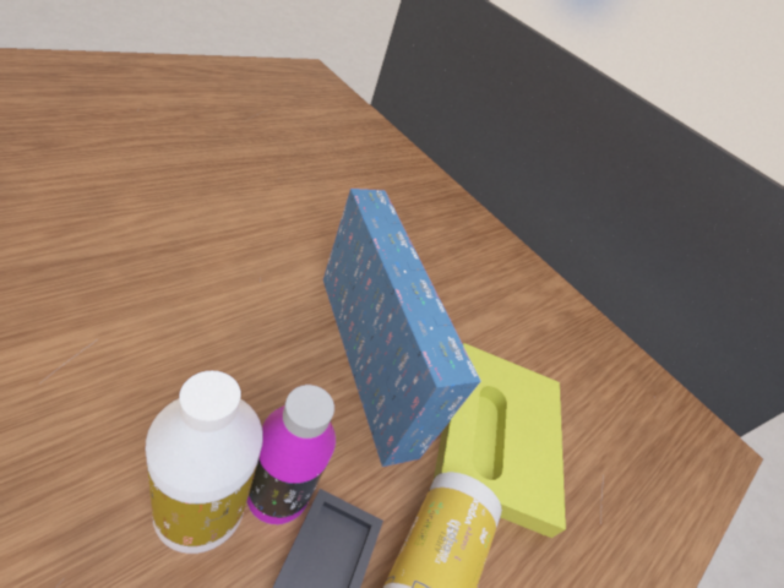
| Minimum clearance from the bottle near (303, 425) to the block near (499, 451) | 111 millimeters |
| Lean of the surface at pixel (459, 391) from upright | 0° |
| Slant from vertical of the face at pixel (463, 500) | 74° |
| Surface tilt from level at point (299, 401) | 0° |
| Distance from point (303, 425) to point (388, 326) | 142 millimeters |
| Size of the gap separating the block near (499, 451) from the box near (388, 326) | 17 millimeters |
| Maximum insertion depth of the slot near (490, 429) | 22 millimeters |
